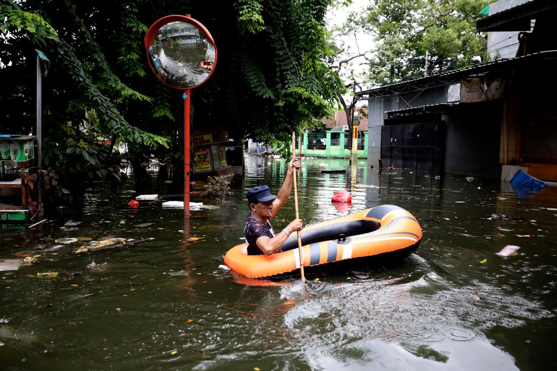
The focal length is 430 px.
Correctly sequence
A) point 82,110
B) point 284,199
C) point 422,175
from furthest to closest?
point 422,175
point 82,110
point 284,199

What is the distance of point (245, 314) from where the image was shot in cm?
378

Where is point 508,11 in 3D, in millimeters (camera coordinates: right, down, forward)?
(7068, -5353, 13258)

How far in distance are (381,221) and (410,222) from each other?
0.42 metres

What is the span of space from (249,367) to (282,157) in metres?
10.7

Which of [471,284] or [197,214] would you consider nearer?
[471,284]

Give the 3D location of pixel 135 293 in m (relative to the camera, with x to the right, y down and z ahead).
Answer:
(-1.40, 1.06, 4.22)

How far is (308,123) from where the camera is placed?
13195 mm

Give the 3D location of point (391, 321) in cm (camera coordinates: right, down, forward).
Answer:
(96, 115, 364)

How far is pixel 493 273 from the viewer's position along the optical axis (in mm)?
4945

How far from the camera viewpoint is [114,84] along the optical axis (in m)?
8.90

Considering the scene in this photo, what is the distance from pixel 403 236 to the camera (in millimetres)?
5027

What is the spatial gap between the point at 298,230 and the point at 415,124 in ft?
65.3

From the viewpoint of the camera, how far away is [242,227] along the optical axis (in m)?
7.40

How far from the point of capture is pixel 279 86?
11.5 metres

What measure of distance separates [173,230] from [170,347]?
4.03 m

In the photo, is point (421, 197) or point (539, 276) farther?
point (421, 197)

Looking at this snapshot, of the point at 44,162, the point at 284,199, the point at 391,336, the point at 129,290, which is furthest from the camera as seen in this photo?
the point at 44,162

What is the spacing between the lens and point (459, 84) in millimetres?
15125

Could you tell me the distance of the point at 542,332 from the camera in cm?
346

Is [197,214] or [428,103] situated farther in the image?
[428,103]

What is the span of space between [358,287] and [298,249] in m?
0.74

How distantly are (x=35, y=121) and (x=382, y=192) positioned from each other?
893 centimetres
